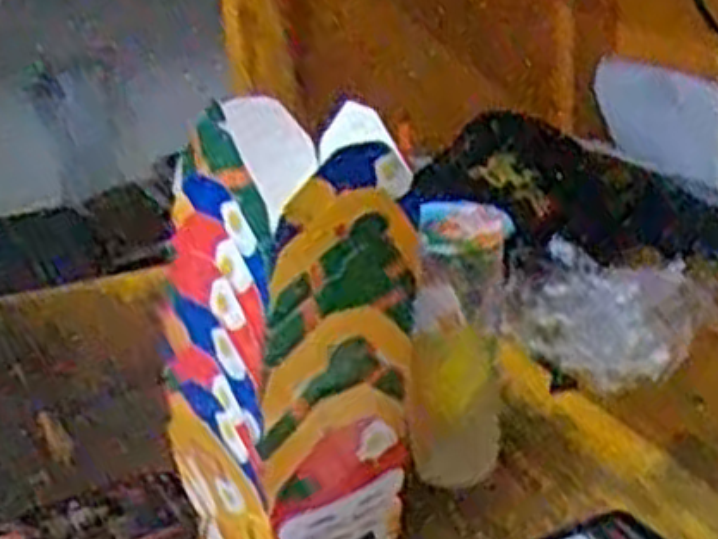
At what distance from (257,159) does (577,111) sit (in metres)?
0.597

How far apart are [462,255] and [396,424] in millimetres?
120

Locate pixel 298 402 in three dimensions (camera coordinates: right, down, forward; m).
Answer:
(-0.032, 0.071, 0.696)

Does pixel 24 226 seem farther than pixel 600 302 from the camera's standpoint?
Yes

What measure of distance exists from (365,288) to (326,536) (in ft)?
0.511

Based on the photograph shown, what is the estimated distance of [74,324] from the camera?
3.701 feet

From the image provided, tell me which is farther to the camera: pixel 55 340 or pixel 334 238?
pixel 55 340

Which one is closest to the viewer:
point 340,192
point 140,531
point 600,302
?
point 340,192

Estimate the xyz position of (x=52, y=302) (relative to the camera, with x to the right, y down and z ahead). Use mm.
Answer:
(-260, 29, 1128)

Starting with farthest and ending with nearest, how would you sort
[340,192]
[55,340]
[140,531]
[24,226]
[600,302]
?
[24,226], [55,340], [600,302], [140,531], [340,192]

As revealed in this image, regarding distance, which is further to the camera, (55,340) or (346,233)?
(55,340)

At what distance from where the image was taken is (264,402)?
2.286ft

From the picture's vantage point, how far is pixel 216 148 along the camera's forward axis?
2.196ft

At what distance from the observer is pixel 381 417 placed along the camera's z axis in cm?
72.8

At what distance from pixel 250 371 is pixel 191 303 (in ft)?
0.156

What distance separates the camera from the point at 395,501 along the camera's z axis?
770mm

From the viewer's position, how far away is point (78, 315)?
1.123 meters

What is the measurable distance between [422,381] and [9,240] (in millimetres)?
1313

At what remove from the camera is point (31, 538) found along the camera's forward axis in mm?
820

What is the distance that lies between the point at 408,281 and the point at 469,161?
1.574 ft

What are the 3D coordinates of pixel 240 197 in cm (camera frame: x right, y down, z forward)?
(-6.1, -3.7, 68.5)

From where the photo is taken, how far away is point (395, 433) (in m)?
0.740

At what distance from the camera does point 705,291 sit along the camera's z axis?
43.26 inches
